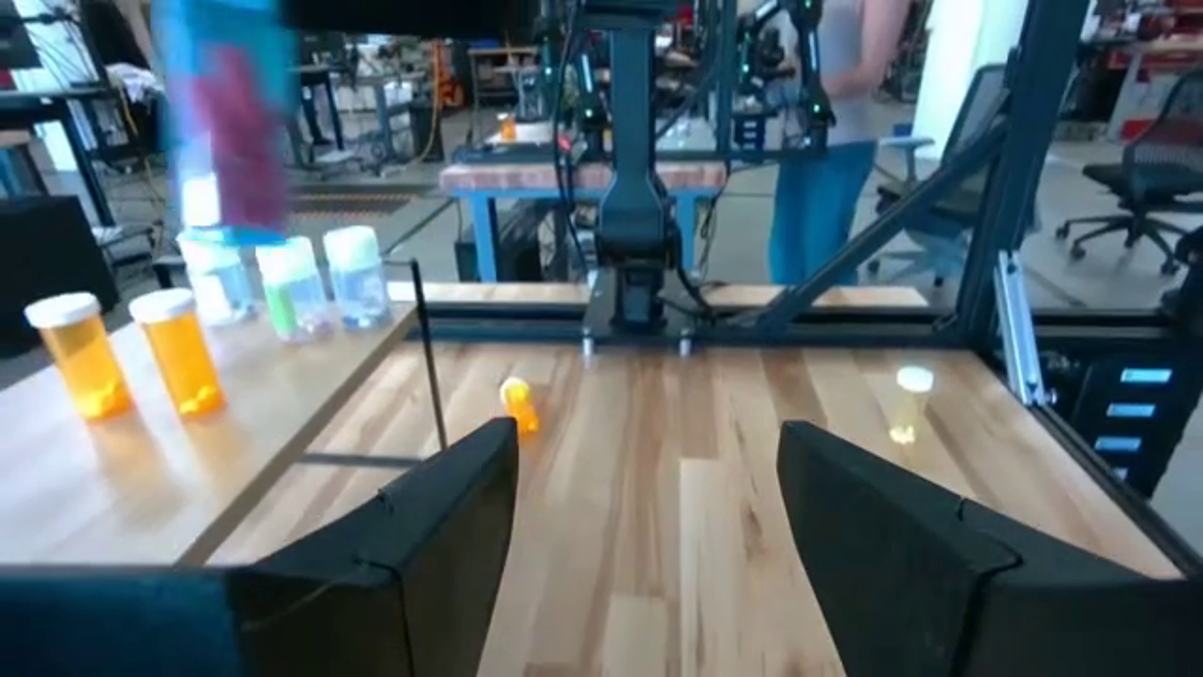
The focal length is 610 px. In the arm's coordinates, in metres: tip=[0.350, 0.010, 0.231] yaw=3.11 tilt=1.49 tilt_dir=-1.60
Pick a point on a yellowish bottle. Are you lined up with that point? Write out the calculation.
Yellowish bottle: at (160, 309)
Spot straight below the gripper: below the picture
Error right in the picture: about -0.231 m
Error up in the picture: about 0.185 m
Picture right, in the arm's axes = (cos(yaw), sin(yaw)) = (cos(3.11), sin(3.11)) = (-1.000, 0.032)
Picture up, in the arm's axes = (-sin(yaw), cos(yaw)) = (-0.032, -1.000)
Move = error right * picture right + error up * picture up = -0.231 * (-1.000, 0.032) + 0.185 * (-0.032, -1.000) = (0.225, -0.192) m
Goal = tip + move = (0.350, 0.010) + (0.225, -0.192) = (0.575, -0.182) m
Distance to move = sqrt(0.225^2 + (-0.192)^2) = 0.296 m
Lined up (within 0.02 m)? 0.296 >= 0.02, so no
